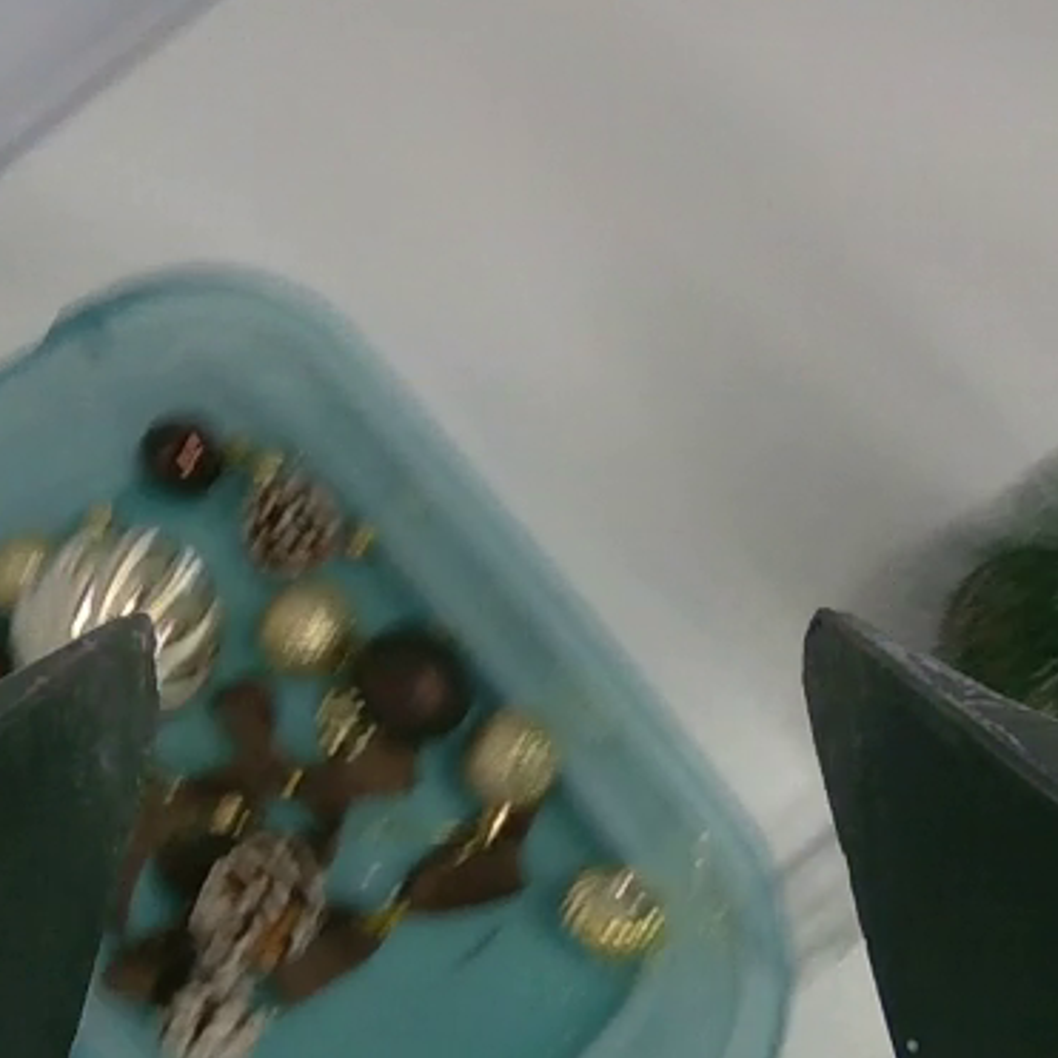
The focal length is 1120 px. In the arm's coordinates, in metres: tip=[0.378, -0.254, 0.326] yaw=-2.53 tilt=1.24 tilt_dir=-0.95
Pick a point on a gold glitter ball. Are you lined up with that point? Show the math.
Gold glitter ball: pixel (511, 765)
Where the gripper would land if lowered vertically: (510, 819)
Offset right in the image ~ 0.001 m
Offset up in the image ~ 0.019 m
Image right, in the arm's axes = (cos(yaw), sin(yaw)) = (cos(-2.53), sin(-2.53)) = (-0.819, -0.574)
Image up, in the arm's axes = (-sin(yaw), cos(yaw)) = (0.574, -0.819)
Move = offset right * image right + offset up * image up = 0.001 * (-0.819, -0.574) + 0.019 * (0.574, -0.819) = (0.010, -0.016) m
New position = tip + move = (0.378, -0.254) + (0.010, -0.016) = (0.388, -0.270) m
Distance to move = sqrt(0.010**2 + (-0.016)**2) = 0.019 m
Lined up (within 0.02 m)? 0.019 < 0.02, so yes
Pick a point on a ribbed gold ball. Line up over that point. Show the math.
Ribbed gold ball: pixel (306, 623)
Where the gripper would land if lowered vertically: (510, 819)
Offset right in the image ~ -0.078 m
Offset up in the image ~ 0.073 m
Image right, in the arm's axes = (cos(yaw), sin(yaw)) = (cos(-2.53), sin(-2.53)) = (-0.819, -0.574)
Image up, in the arm's axes = (-sin(yaw), cos(yaw)) = (0.574, -0.819)
Move = offset right * image right + offset up * image up = -0.078 * (-0.819, -0.574) + 0.073 * (0.574, -0.819) = (0.106, -0.015) m
New position = tip + move = (0.378, -0.254) + (0.106, -0.015) = (0.484, -0.269) m
Distance to move = sqrt(0.106**2 + (-0.015)**2) = 0.107 m
Already lined up (within 0.02 m)? 0.107 >= 0.02, so no
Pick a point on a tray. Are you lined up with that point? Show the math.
Tray: pixel (486, 1050)
Where the gripper would land if lowered vertically: (510, 819)
Offset right in the image ~ -0.010 m
Offset up in the image ~ -0.082 m
Image right, in the arm's axes = (cos(yaw), sin(yaw)) = (cos(-2.53), sin(-2.53)) = (-0.819, -0.574)
Image up, in the arm's axes = (-sin(yaw), cos(yaw)) = (0.574, -0.819)
Move = offset right * image right + offset up * image up = -0.010 * (-0.819, -0.574) + (-0.082) * (0.574, -0.819) = (-0.039, 0.073) m
New position = tip + move = (0.378, -0.254) + (-0.039, 0.073) = (0.339, -0.181) m
Distance to move = sqrt((-0.039)**2 + 0.073**2) = 0.083 m
Lined up (within 0.02 m)? 0.083 >= 0.02, so no
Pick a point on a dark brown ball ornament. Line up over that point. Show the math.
Dark brown ball ornament: pixel (181, 457)
Where the gripper would land if lowered vertically: (510, 819)
Offset right in the image ~ -0.134 m
Offset up in the image ~ 0.144 m
Image right, in the arm's axes = (cos(yaw), sin(yaw)) = (cos(-2.53), sin(-2.53)) = (-0.819, -0.574)
Image up, in the arm's axes = (-sin(yaw), cos(yaw)) = (0.574, -0.819)
Move = offset right * image right + offset up * image up = -0.134 * (-0.819, -0.574) + 0.144 * (0.574, -0.819) = (0.192, -0.041) m
New position = tip + move = (0.378, -0.254) + (0.192, -0.041) = (0.570, -0.295) m
Distance to move = sqrt(0.192**2 + (-0.041)**2) = 0.196 m
Already lined up (within 0.02 m)? 0.196 >= 0.02, so no
